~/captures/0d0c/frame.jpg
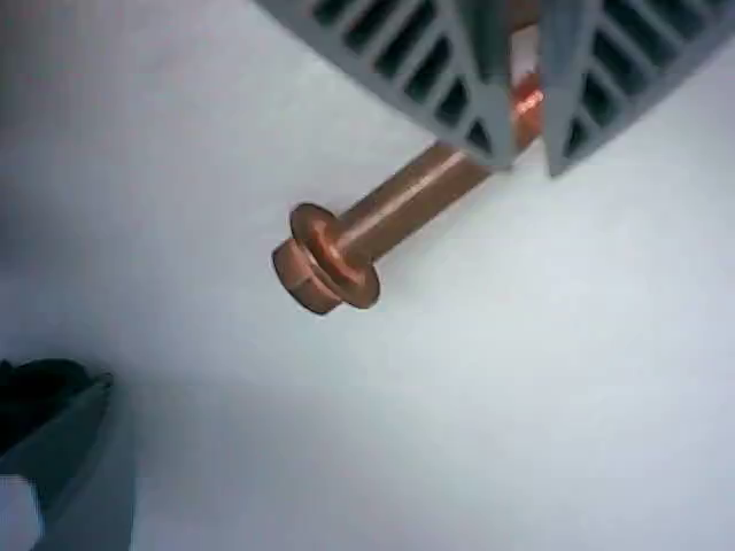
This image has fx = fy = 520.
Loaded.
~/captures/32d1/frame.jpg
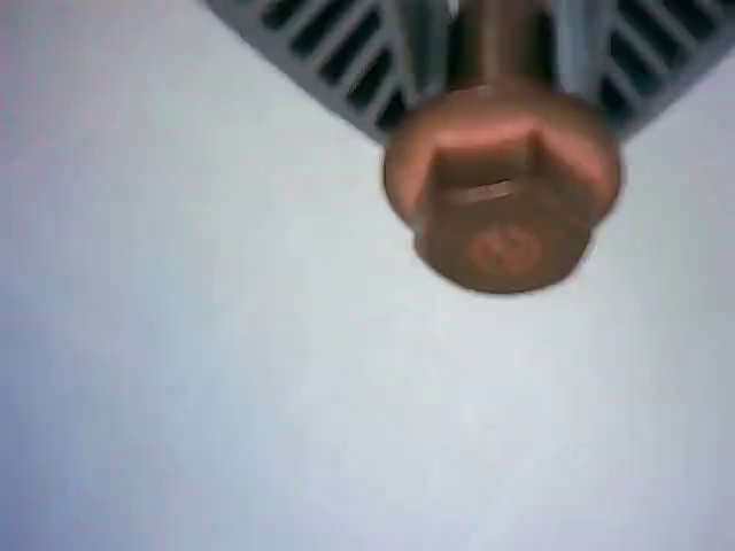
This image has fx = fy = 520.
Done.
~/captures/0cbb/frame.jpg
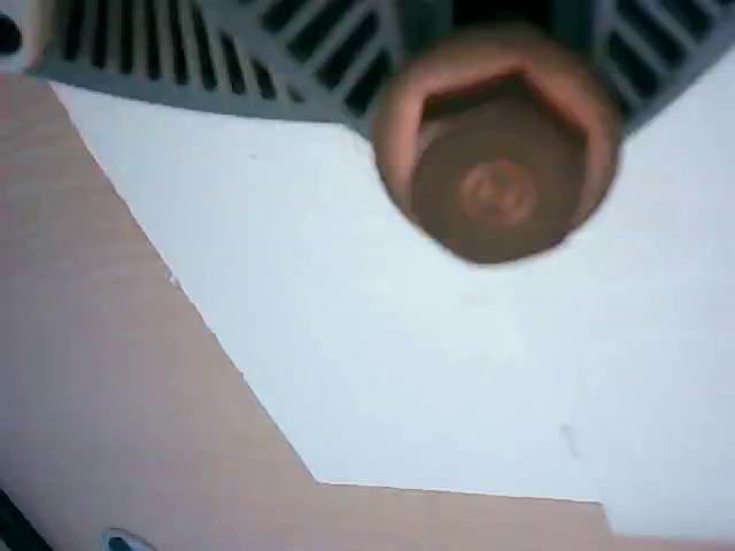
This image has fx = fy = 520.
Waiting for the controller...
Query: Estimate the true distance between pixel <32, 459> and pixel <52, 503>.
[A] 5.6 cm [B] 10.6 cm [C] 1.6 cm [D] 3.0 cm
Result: [C] 1.6 cm
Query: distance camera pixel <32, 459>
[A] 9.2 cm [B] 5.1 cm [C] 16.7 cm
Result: [C] 16.7 cm
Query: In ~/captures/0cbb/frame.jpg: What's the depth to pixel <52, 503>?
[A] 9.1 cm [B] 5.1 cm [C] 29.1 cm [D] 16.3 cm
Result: [D] 16.3 cm
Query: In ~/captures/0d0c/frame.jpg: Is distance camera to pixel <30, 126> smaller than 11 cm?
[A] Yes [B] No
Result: [B] No
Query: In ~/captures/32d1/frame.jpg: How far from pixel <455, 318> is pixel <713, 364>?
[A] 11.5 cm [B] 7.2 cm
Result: [A] 11.5 cm
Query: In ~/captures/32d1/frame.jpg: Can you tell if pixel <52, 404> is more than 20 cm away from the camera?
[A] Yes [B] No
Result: [A] Yes
